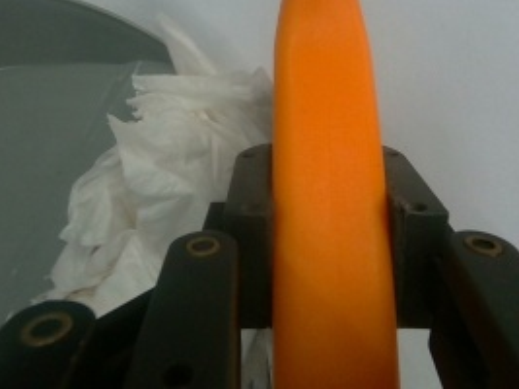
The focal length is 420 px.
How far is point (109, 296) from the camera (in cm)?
11.5
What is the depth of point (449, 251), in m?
0.071
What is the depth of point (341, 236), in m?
0.079
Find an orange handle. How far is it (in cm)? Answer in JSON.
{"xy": [335, 321], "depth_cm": 7.3}
